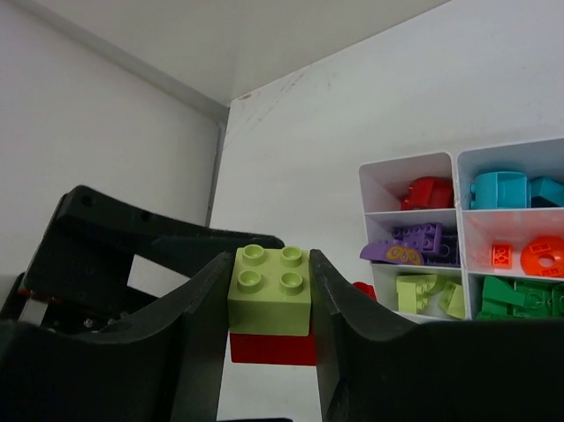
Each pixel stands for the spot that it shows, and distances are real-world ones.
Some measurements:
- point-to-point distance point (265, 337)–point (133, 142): 71 centimeters.
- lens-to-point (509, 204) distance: 29 centimeters.
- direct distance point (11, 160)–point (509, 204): 71 centimeters.
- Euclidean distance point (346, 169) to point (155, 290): 49 centimeters.
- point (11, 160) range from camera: 58 centimeters.
